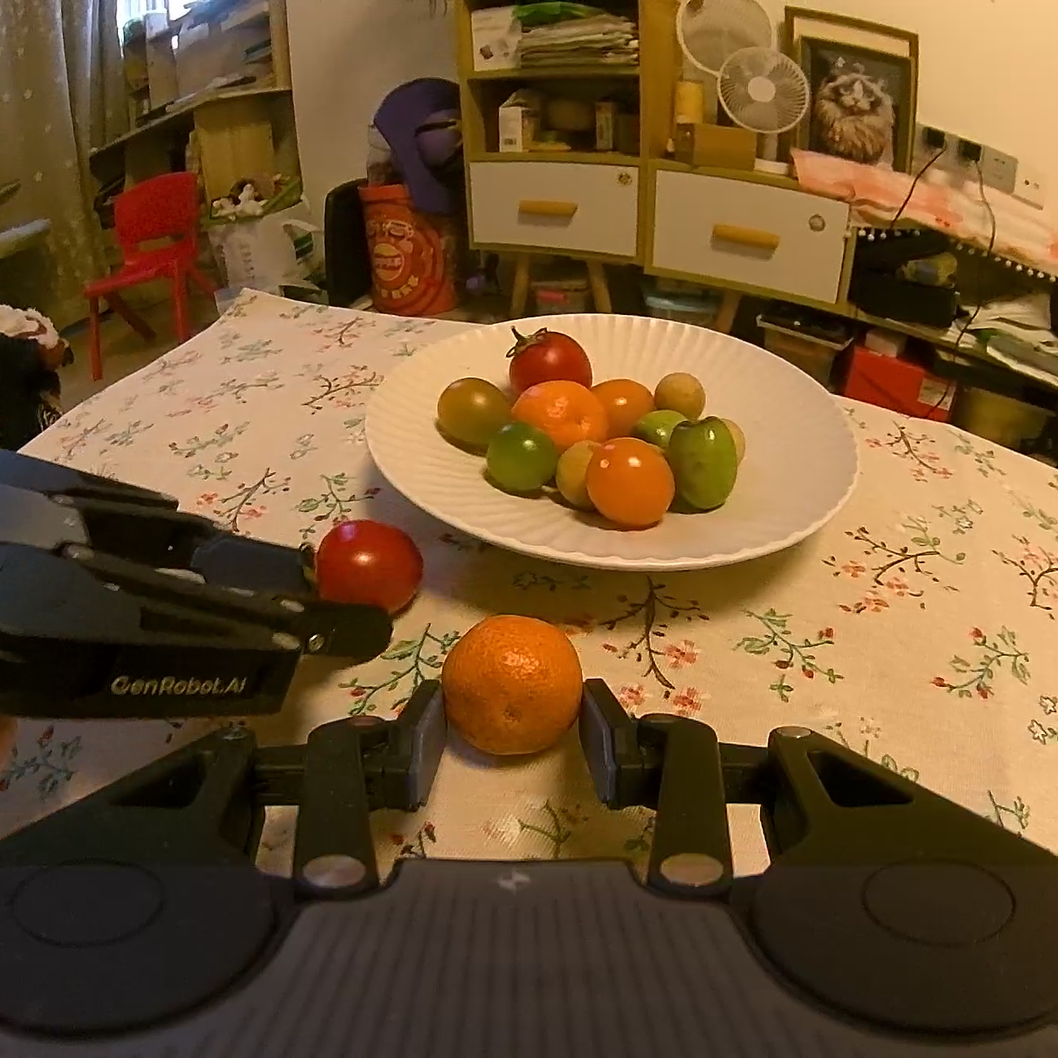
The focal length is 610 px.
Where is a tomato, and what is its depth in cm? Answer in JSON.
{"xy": [370, 565], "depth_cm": 19.0}
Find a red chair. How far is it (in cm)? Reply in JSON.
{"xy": [146, 243], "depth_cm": 135.7}
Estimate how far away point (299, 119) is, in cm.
141.4
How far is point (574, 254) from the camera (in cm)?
110.0
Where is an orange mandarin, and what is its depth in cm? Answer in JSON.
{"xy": [513, 682], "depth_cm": 13.0}
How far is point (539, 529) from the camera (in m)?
0.201
